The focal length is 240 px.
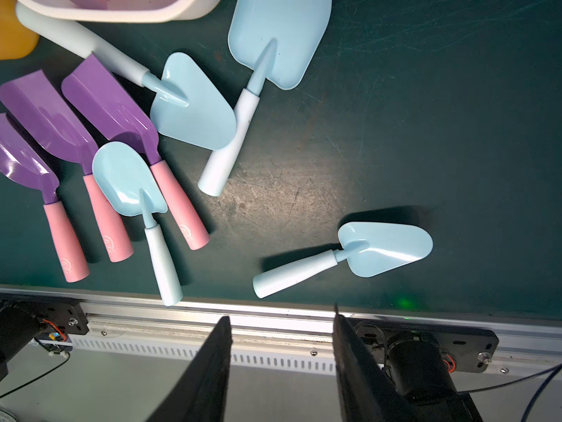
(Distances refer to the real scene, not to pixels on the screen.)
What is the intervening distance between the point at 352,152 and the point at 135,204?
0.829 feet

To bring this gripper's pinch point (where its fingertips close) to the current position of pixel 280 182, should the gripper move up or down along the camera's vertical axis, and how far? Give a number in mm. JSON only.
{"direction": "up", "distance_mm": 76}

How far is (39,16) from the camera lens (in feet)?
0.600

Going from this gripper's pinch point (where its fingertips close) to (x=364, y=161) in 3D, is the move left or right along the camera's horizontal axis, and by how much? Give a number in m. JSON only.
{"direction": "right", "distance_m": 0.085}

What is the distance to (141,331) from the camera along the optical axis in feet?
1.295

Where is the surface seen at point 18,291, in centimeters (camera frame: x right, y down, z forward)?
(-42.7, 12.1, 38.3)

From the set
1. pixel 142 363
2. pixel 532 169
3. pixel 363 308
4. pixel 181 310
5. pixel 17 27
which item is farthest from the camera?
pixel 142 363

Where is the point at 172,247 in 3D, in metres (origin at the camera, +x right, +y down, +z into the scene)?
(-0.144, 0.044, 0.313)

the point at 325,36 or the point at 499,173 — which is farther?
the point at 499,173

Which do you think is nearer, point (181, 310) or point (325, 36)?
point (325, 36)

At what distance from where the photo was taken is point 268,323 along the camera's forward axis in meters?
0.353

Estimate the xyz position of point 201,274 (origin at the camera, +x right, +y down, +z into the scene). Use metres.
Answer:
(-0.109, 0.080, 0.327)

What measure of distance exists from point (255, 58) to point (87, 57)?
148 mm

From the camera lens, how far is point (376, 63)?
0.198 m

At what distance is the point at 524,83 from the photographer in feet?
0.639

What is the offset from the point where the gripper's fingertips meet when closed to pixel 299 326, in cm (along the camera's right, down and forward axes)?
(2.7, 10.7, 25.1)

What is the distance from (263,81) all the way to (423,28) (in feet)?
0.441

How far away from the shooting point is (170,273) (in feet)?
0.998

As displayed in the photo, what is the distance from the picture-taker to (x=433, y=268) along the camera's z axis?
284mm

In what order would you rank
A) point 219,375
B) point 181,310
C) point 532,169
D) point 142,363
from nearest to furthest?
point 219,375
point 532,169
point 181,310
point 142,363

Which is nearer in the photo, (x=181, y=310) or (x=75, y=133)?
(x=75, y=133)

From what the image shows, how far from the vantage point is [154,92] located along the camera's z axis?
0.745 feet

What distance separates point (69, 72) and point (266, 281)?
0.946 ft

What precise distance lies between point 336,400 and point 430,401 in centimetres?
19.2

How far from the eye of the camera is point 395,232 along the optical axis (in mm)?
250

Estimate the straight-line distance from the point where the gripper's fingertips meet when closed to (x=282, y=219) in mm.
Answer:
182

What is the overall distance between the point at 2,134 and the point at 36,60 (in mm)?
86
